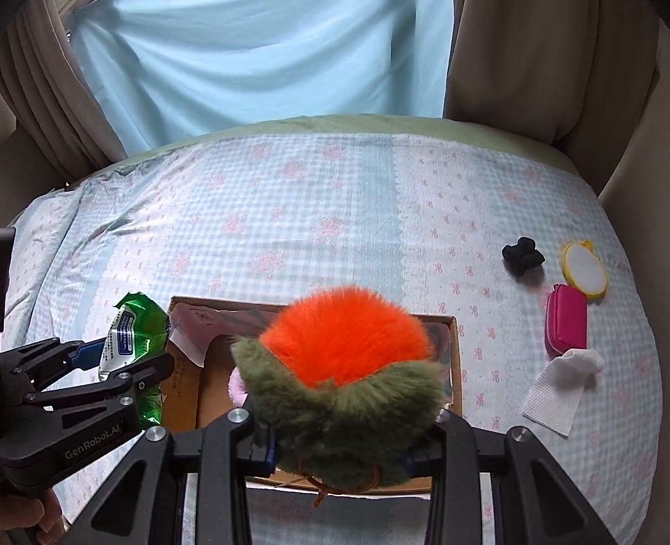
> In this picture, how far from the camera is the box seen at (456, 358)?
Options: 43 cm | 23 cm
23 cm
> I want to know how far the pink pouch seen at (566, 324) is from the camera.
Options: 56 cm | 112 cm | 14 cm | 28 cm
28 cm
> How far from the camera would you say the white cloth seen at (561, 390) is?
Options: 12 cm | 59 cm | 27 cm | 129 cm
27 cm
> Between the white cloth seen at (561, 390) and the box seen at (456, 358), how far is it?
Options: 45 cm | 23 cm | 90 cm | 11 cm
23 cm
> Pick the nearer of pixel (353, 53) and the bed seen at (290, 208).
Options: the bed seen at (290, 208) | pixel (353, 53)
the bed seen at (290, 208)
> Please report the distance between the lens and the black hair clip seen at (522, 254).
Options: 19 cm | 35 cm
35 cm
